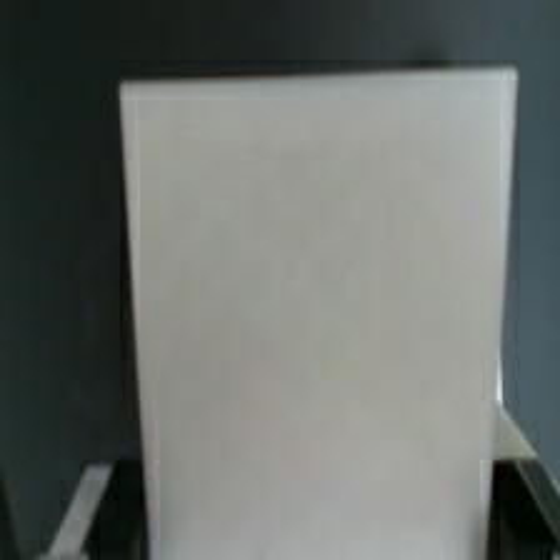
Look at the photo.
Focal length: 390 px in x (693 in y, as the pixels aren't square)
I'm wondering how far pixel [111, 121] is from pixel [428, 68]. (Unit: cm) 19.9
Work out how far pixel [428, 68] is from the camera's viewpoint. (Unit: cm) 24.7
Check whether the distance from the camera to pixel [528, 251] is below 20 centimetres. No.
What's the distance from my viewpoint to pixel [453, 63]? (Unit: cm) 24.7
